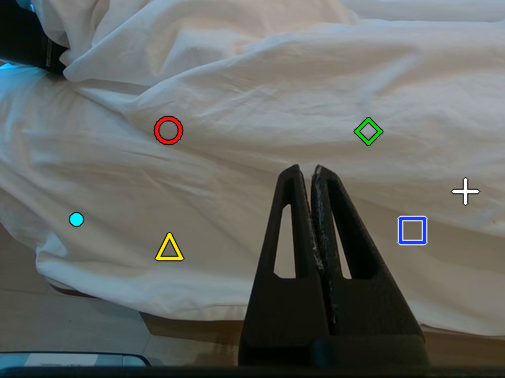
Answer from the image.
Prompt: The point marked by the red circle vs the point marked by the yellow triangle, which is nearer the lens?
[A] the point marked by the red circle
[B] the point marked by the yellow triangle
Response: A

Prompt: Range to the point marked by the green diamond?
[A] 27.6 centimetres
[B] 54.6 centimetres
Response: A

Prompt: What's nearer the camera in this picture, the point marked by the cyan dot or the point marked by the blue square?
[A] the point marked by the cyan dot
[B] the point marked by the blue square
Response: B

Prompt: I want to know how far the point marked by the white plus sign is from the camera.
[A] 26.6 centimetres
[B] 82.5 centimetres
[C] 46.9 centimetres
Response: A

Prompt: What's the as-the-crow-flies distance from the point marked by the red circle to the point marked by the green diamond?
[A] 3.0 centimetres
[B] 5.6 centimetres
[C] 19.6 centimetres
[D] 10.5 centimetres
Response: C

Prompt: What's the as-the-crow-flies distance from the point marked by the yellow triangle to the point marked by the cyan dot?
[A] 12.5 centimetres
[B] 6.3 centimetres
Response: A

